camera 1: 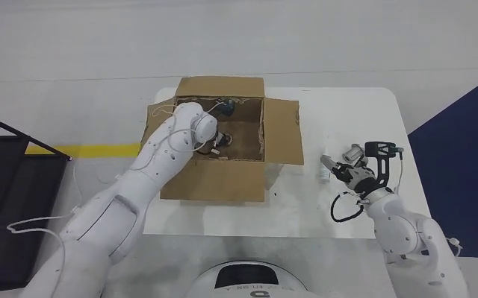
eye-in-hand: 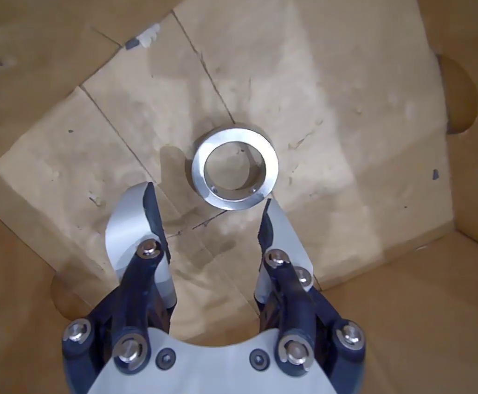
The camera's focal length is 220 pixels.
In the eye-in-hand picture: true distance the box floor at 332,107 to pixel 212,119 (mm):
69
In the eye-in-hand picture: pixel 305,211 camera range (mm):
159
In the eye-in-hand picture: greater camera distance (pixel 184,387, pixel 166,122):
pixel 166,122
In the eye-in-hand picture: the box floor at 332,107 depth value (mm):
133
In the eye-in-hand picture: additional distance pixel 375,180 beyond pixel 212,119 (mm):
27
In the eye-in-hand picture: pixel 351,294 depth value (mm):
180
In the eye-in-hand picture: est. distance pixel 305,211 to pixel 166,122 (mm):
107
